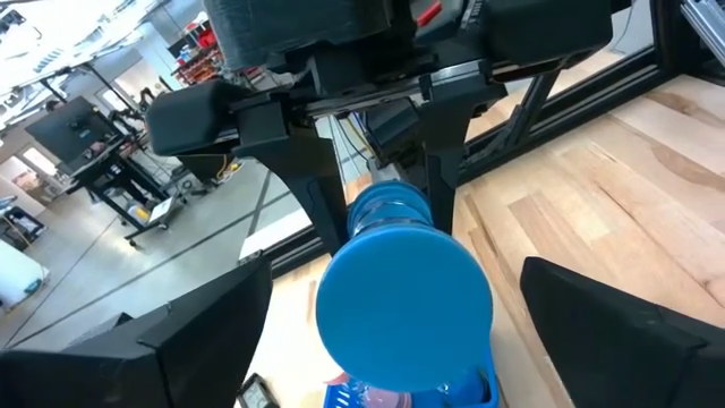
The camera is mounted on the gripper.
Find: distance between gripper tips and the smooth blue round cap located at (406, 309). roughly 2.2 cm
